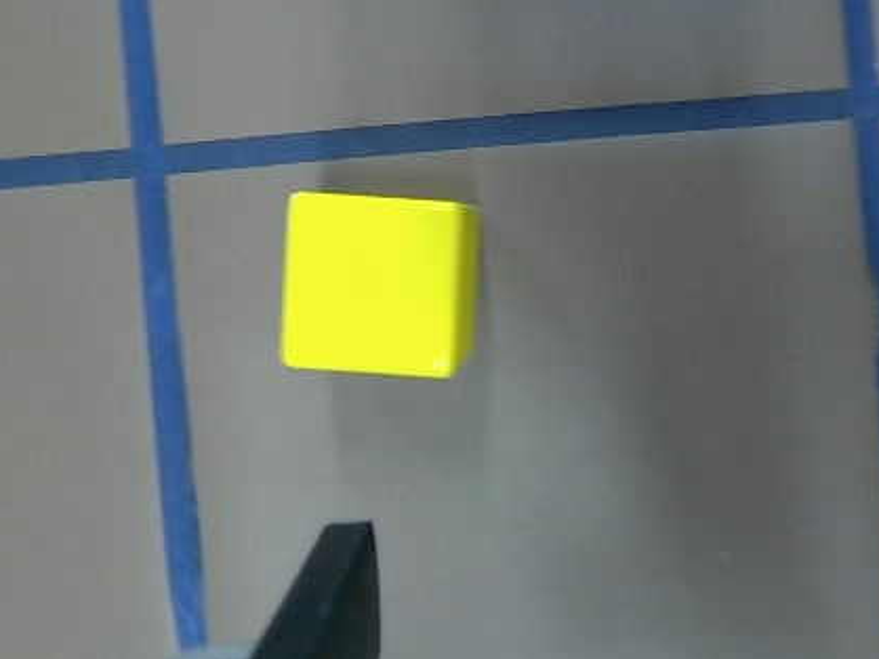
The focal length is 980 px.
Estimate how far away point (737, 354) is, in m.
0.318
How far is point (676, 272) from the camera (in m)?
0.319
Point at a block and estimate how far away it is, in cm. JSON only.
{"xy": [377, 287], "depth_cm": 27.2}
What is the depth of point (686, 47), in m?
0.319
